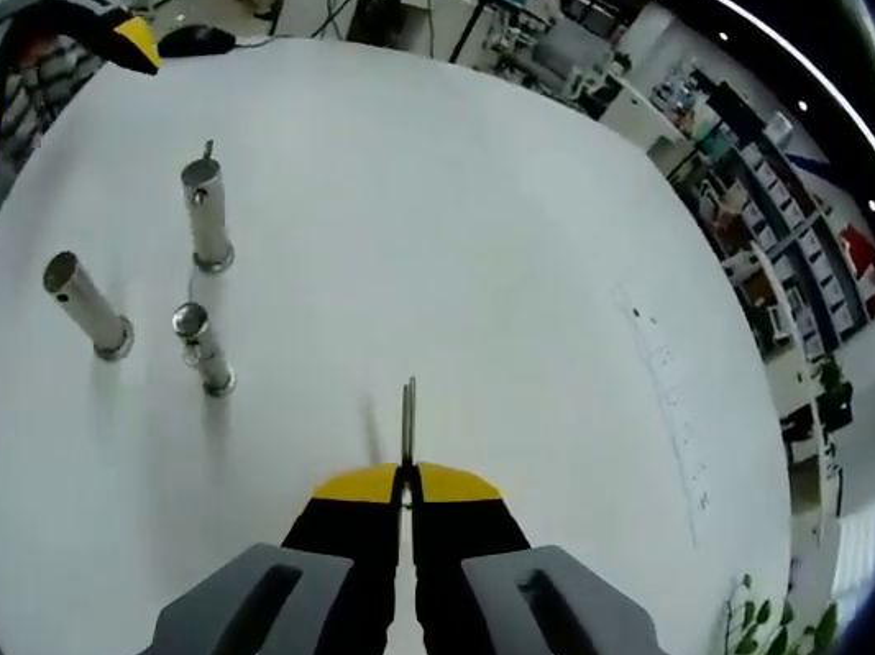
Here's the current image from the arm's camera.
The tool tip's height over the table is 3.8 centimetres.
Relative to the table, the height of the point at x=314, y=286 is 0.0 centimetres.
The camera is 16.9 centimetres above the table.
